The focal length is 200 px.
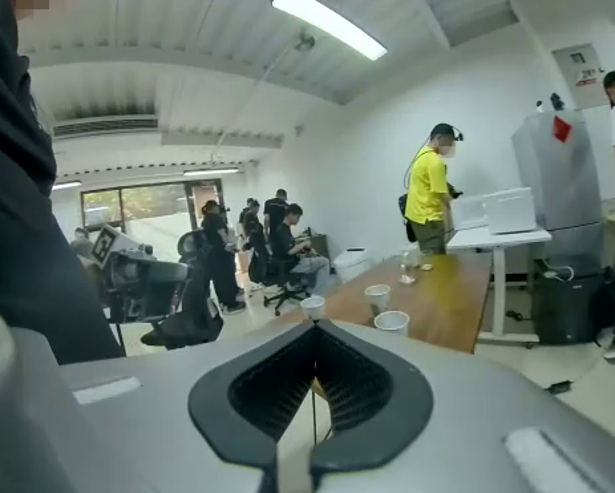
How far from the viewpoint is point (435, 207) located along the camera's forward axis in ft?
4.88

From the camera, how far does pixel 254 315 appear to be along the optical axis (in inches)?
98.20

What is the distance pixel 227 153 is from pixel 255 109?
5.963 ft

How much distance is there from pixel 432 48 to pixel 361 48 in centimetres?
114.1

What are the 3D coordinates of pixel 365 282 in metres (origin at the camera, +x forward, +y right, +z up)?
(0.917, 0.269, -0.170)

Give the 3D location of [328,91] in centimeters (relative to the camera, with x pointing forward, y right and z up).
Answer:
(241.9, 29.2, 225.2)

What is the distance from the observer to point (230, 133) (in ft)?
10.90

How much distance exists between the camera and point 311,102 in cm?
277.8

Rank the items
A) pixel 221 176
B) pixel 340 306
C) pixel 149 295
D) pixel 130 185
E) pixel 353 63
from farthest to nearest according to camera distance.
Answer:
pixel 221 176, pixel 130 185, pixel 353 63, pixel 340 306, pixel 149 295

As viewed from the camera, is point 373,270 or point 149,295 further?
point 373,270

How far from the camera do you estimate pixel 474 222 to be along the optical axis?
1300mm

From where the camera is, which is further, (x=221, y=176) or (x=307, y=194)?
(x=221, y=176)

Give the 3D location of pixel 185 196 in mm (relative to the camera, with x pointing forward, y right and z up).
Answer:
(4601, -3113, 1208)

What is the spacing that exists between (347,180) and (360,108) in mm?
1091

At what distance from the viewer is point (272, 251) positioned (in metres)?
2.56

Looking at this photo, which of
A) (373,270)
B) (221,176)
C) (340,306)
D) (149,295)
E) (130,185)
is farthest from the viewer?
(221,176)

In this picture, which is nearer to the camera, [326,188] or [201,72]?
[201,72]

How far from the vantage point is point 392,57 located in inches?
69.04

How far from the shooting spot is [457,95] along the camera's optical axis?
1.46 meters

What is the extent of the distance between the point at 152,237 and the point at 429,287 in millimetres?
5425

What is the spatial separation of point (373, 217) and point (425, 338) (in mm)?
2492

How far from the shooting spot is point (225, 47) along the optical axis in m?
1.36

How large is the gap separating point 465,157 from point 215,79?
2991 mm
